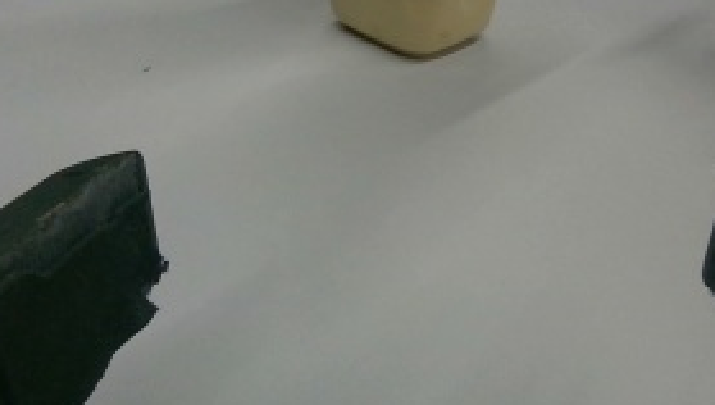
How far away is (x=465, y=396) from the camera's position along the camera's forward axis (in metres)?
0.15

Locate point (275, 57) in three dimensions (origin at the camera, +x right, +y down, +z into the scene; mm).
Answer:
(-45, -80, 307)

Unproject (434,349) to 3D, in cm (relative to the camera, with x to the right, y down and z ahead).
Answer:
(2.3, 4.4, 16.7)

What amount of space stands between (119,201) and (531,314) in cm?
14.1

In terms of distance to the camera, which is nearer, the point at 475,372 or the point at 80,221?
the point at 80,221

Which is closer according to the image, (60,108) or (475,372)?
(475,372)

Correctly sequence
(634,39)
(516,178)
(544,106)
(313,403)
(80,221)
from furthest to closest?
(634,39) > (544,106) > (516,178) > (313,403) > (80,221)

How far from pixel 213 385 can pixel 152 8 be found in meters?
0.27

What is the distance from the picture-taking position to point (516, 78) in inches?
12.37

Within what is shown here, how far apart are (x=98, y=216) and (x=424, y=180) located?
0.17m

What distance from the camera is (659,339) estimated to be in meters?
0.18

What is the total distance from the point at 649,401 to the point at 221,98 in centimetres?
21.5

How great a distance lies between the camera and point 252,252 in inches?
7.56

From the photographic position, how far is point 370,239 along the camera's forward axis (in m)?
0.20

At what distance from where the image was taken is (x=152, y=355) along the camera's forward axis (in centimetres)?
15.9

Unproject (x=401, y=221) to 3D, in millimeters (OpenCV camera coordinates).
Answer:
(17, 7, 210)

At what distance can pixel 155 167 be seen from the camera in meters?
0.22

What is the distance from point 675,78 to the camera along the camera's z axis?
33.3 centimetres

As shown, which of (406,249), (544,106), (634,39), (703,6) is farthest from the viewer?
(703,6)

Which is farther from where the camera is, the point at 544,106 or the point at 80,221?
the point at 544,106

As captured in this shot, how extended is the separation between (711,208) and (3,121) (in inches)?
11.95

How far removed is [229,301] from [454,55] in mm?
217

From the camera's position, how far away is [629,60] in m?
0.35
